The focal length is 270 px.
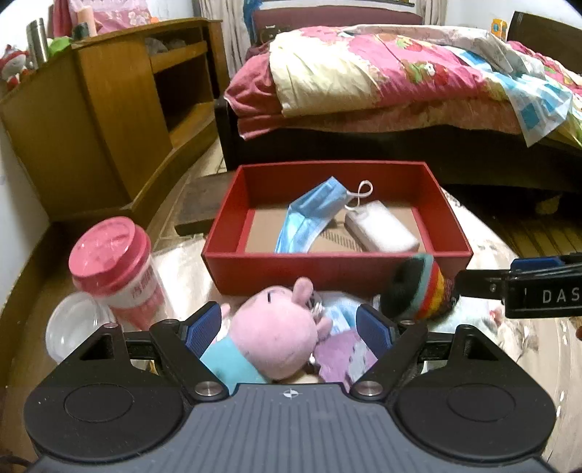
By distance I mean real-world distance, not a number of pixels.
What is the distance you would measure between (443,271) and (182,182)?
98.2cm

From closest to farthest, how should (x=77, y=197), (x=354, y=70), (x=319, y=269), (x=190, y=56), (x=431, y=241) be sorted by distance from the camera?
(x=319, y=269)
(x=431, y=241)
(x=354, y=70)
(x=77, y=197)
(x=190, y=56)

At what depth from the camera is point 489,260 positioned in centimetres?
30.6

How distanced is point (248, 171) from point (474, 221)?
366mm

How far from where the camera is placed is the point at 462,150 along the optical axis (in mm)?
515

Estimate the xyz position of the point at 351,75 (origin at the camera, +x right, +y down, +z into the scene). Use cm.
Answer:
(11.1, -30.7, 41.4)

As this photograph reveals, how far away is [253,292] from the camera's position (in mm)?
307

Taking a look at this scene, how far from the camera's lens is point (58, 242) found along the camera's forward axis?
765mm

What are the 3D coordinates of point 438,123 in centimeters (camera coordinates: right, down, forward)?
(31.5, -26.1, 47.5)

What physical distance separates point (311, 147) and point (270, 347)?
17.06 inches

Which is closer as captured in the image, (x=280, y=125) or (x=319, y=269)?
(x=319, y=269)

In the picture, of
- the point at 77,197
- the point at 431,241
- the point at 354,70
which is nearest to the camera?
the point at 431,241

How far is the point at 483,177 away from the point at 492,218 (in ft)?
0.863

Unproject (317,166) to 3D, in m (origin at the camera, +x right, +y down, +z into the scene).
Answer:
(0.039, -0.115, 0.385)

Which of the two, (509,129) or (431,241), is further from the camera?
(509,129)

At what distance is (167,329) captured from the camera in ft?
0.301

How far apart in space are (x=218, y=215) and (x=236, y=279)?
0.258 ft

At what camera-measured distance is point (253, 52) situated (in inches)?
71.12

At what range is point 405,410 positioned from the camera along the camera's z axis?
0.048 m

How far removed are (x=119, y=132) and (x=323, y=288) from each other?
0.706 metres

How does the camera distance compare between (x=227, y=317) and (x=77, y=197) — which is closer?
(x=227, y=317)

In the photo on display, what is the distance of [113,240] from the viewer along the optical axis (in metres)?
0.191

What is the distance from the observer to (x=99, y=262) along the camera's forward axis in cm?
17.5
